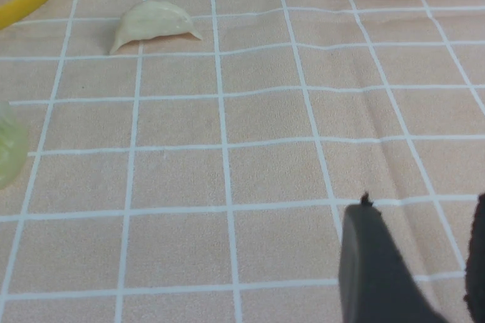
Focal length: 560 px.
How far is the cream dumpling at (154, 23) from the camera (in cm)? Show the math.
Physical size ≈ 4.7 cm
Edges: (115, 30), (190, 17)
Size in pixels = √((190 - 115)² + (30 - 17)²) = 76 px
Depth = focal length × physical size / size in pixels = 560 × 4.7 / 76 = 34.6 cm
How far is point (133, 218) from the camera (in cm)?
26.3
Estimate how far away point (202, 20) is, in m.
0.382
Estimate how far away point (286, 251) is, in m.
0.248
